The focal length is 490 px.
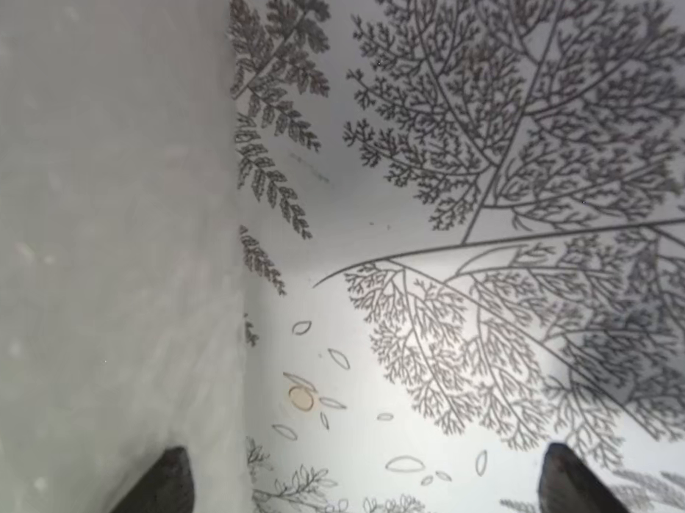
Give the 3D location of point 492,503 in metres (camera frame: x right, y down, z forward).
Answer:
(0.037, 0.056, 0.129)

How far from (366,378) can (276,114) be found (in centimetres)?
6.5

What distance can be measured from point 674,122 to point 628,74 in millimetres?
11

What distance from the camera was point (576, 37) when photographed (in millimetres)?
81

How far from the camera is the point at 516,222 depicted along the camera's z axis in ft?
0.321

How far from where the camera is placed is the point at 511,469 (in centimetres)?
12.3

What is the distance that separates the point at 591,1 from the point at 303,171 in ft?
0.214

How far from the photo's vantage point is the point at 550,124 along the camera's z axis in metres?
0.088

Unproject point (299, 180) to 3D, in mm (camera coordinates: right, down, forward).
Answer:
(-10, -17, 114)

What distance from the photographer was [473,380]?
0.383ft

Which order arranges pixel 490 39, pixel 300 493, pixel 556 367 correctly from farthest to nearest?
pixel 300 493
pixel 556 367
pixel 490 39

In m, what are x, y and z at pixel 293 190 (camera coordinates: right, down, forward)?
(-0.011, -0.015, 0.116)

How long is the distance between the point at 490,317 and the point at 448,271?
0.042 ft

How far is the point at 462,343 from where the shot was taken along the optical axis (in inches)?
4.49

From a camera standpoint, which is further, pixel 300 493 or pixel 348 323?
pixel 300 493

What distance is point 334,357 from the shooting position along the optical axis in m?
0.130

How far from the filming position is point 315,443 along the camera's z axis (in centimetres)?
14.6

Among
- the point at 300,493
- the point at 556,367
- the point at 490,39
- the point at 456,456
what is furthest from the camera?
the point at 300,493

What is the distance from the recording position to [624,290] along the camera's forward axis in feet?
0.312

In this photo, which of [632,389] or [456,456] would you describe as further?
[456,456]

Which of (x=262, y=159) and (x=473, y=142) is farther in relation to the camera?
(x=262, y=159)
